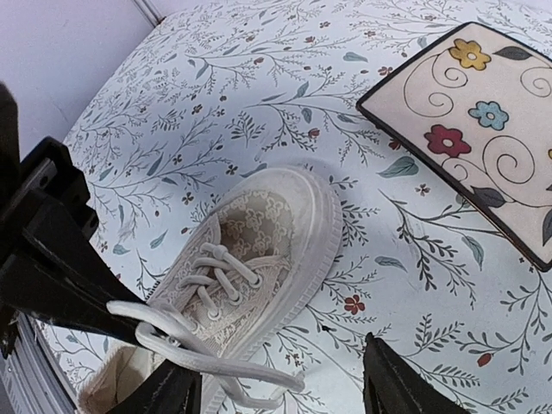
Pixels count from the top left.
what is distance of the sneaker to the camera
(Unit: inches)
6.9

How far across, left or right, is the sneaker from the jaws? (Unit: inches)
left: 0.7

